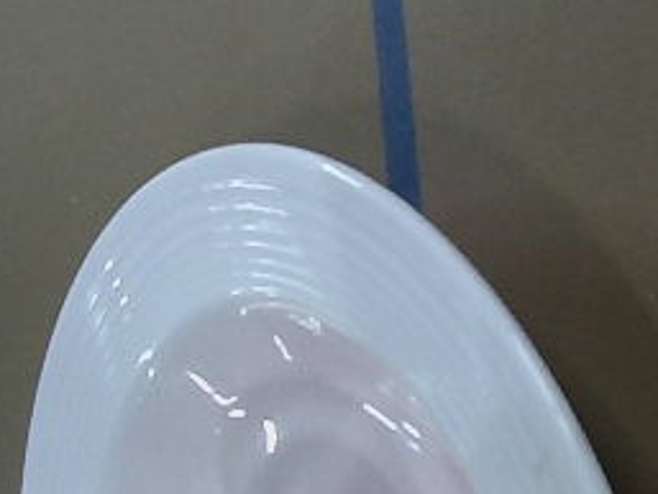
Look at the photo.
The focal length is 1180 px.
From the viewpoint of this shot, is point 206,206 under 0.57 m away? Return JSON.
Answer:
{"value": true}
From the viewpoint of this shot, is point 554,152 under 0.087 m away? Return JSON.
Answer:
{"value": false}
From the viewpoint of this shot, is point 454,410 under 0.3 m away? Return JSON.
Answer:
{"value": true}
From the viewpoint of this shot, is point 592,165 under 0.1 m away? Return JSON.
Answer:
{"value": false}
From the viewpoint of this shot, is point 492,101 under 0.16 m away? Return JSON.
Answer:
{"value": false}
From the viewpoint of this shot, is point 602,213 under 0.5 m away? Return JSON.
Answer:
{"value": true}
